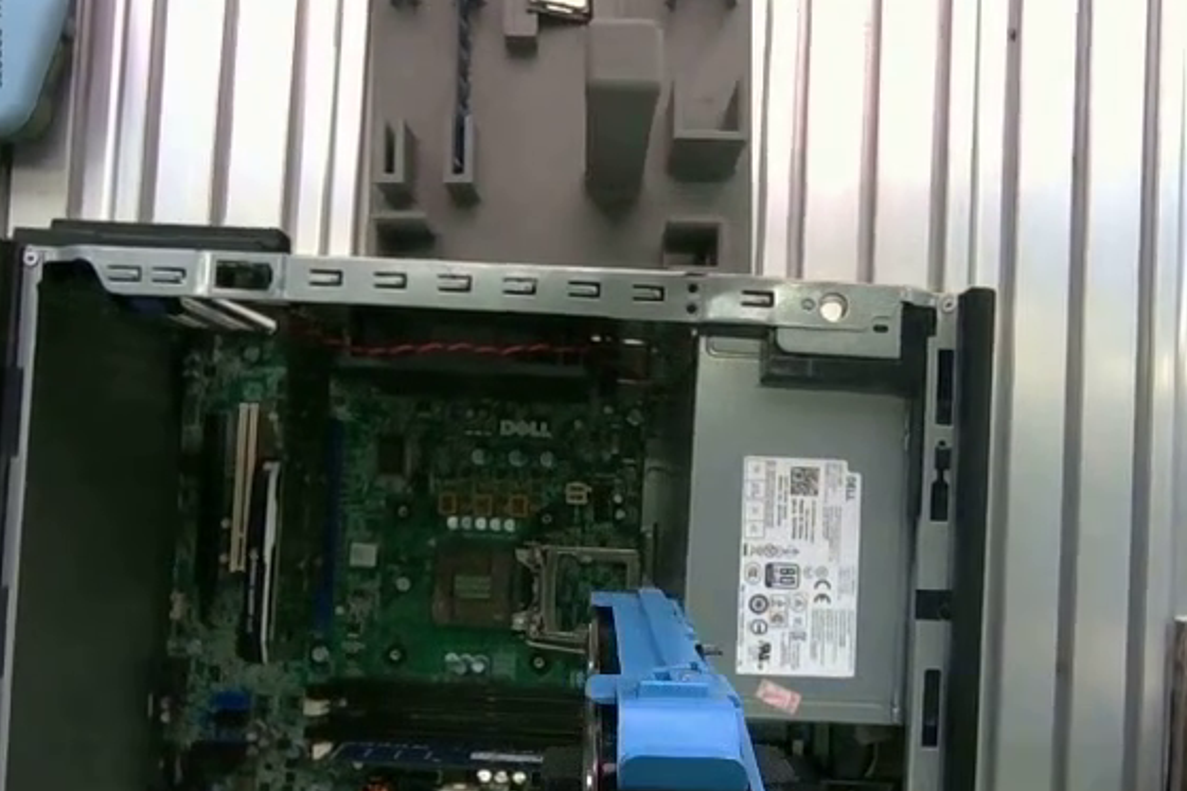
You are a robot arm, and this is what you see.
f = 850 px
Query: Camera-to-small chip at 361,550 range? A rough figure will do.
Result: 0.44 meters.
Query: How broad is the motherboard? A rough figure will do.
Result: 0.24 meters.
Query: Guess how far the motherboard is from the lens. A rough figure will do.
Result: 0.44 meters.
Query: Now find how far the small chip at 361,550 is from the motherboard at 408,516. A rough figure will do.
Result: 0.03 meters.
